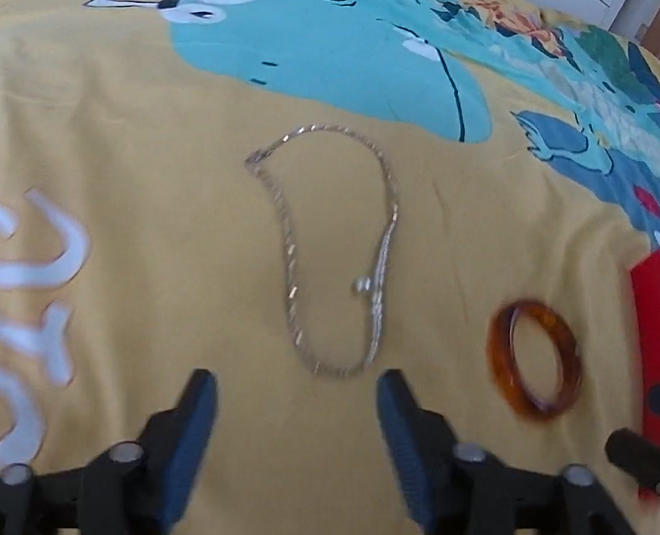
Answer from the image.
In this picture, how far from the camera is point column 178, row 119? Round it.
Point column 178, row 119 sits about 9 inches away.
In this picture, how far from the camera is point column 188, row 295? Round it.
Point column 188, row 295 sits about 7 inches away.
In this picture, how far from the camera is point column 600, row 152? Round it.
Point column 600, row 152 sits about 15 inches away.
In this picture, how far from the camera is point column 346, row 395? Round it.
Point column 346, row 395 sits about 7 inches away.
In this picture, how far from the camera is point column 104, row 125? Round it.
Point column 104, row 125 sits about 8 inches away.
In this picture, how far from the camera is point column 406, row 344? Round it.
Point column 406, row 344 sits about 7 inches away.
